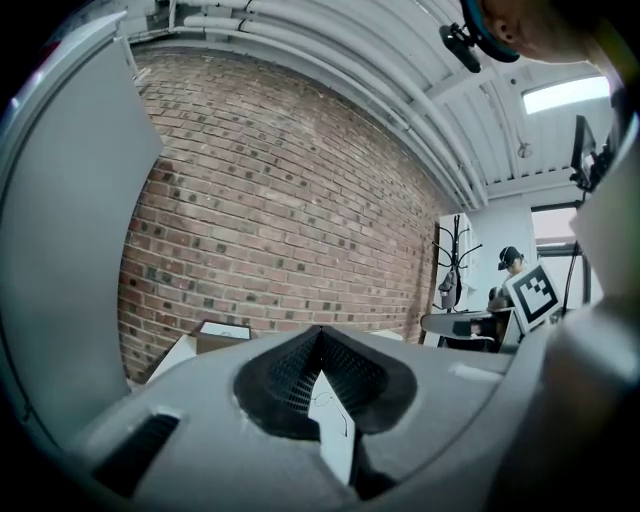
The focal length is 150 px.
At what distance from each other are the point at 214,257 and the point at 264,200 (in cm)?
32.9

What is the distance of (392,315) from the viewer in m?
1.02

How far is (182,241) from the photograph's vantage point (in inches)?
19.10

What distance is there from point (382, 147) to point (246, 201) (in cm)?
115.0

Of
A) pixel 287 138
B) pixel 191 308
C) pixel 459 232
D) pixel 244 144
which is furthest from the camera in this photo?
pixel 459 232

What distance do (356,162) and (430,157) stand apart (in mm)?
1212

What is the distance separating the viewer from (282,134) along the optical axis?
679 mm

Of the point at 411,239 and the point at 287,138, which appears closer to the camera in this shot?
the point at 287,138

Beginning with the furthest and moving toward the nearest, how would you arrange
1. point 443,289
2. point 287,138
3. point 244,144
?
1. point 443,289
2. point 287,138
3. point 244,144

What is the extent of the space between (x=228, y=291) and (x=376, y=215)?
3.119 ft

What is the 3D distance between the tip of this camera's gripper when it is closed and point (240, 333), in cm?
57.5

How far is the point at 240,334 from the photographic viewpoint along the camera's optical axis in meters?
0.50

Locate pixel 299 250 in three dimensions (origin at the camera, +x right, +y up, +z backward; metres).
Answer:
(-0.101, 0.011, -0.712)

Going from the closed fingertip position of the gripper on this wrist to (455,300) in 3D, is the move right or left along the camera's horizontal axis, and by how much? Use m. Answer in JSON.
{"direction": "right", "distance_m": 0.946}

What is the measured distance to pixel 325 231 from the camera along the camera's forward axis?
2.557ft

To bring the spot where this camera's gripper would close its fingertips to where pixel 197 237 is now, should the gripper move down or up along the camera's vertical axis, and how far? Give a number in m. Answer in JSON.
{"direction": "up", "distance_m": 0.116}

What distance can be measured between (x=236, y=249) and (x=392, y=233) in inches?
38.99

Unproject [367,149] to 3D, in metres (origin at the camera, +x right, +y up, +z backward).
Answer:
(0.346, 0.766, -0.964)

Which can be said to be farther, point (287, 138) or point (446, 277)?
point (446, 277)

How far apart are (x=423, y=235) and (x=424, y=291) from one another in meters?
0.53

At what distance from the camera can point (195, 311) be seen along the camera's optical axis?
497 mm

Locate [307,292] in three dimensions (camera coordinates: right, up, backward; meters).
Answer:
(-0.065, -0.196, -0.726)

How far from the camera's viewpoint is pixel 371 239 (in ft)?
3.05

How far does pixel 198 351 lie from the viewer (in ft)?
1.28

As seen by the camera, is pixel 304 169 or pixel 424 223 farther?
pixel 424 223

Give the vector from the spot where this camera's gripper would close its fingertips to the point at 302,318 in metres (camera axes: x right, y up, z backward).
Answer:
(-0.098, -0.273, -0.599)

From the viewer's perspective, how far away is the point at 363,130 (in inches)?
38.00
